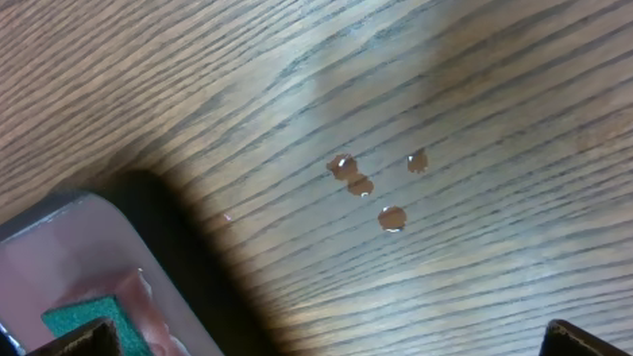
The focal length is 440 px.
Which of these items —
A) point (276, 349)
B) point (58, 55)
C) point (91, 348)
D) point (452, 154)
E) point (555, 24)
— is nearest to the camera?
point (91, 348)

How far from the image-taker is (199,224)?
0.235 meters

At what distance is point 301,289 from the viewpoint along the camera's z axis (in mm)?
237

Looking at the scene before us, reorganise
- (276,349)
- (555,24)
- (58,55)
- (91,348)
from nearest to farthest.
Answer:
(91,348)
(555,24)
(58,55)
(276,349)

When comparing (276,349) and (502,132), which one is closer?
(502,132)

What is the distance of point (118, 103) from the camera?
218 millimetres

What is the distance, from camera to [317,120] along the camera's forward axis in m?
0.200

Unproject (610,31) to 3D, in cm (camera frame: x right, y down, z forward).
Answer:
(11.2, -5.6, 16.2)

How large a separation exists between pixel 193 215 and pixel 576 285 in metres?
0.194

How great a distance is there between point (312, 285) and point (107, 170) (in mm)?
125

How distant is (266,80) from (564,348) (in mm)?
155

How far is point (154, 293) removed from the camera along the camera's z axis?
255 mm

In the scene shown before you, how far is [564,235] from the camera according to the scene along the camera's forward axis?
0.196 m

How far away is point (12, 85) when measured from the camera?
0.744ft

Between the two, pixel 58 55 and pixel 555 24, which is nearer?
pixel 555 24

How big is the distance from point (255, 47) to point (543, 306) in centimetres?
18.4

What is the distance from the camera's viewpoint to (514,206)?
0.196 metres

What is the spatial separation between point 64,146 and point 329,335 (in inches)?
6.95

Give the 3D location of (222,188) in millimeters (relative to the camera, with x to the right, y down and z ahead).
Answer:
(-48, 5, 224)

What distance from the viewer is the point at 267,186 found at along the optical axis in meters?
0.218

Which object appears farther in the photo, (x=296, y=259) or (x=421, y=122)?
(x=296, y=259)

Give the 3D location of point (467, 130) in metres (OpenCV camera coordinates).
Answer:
(0.065, -0.021, 0.187)

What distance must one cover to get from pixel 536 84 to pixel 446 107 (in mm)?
36
